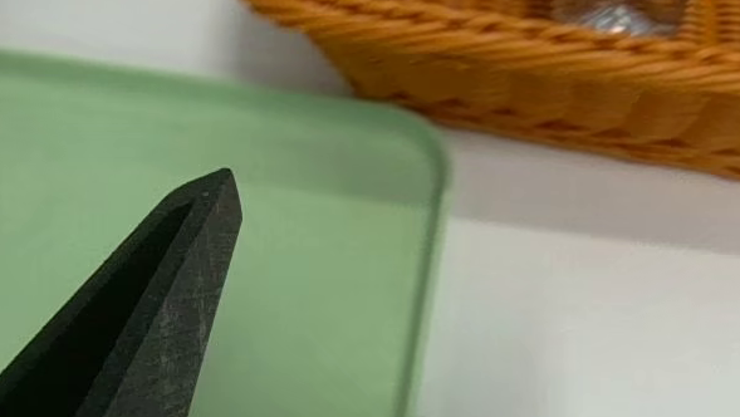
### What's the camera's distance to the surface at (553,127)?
333 millimeters

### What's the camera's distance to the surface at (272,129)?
350 millimeters

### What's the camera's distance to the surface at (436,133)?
334 millimeters

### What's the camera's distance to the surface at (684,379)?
282 millimeters

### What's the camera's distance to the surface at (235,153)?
343 millimeters

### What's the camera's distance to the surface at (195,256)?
106 millimeters

